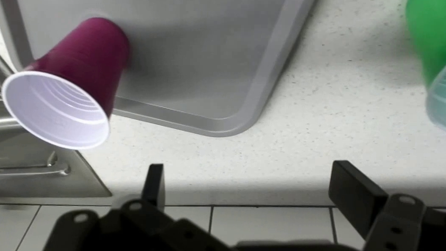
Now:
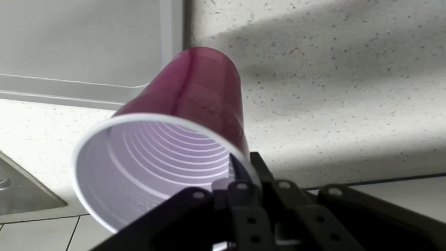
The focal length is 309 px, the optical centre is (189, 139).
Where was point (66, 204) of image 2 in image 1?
[111, 195]
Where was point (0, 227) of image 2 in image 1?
[38, 207]
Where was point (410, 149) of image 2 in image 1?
[402, 186]
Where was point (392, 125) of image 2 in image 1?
[393, 168]
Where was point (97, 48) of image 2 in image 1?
[199, 89]
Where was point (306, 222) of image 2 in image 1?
on the gripper
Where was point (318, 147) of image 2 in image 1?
hidden
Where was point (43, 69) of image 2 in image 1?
[150, 95]
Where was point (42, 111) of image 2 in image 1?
[130, 123]
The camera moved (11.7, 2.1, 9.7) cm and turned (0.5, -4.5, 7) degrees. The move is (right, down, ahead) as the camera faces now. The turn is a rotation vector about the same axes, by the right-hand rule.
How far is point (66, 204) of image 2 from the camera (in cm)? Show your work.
In image 1: (111, 195)
Lens distortion: small
Without the rotation = (111, 195) rotated by (-0.5, 4.5, -7) degrees = (144, 204)
Parallax in x = 144 - 66 = 78 px
Pixels from centre = 144 - 189 = -45 px
Depth = (focal length * move right - pixels from centre * move ahead) / parallax = (309 * 11.7 - (-45) * 9.7) / 78 = (3615.3 - (-436.5)) / 78 = 4051.8 / 78 = 51.9 cm
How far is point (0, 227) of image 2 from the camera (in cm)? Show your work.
In image 1: (38, 207)
Lens distortion: small
Without the rotation = (38, 207) rotated by (-0.5, 4.5, -7) degrees = (76, 223)
Parallax in x = 76 - 0 = 76 px
Pixels from centre = 76 - 189 = -113 px
Depth = (focal length * move right - pixels from centre * move ahead) / parallax = (309 * 11.7 - (-113) * 9.7) / 76 = (3615.3 - (-1096.1)) / 76 = 4711.4 / 76 = 62.0 cm
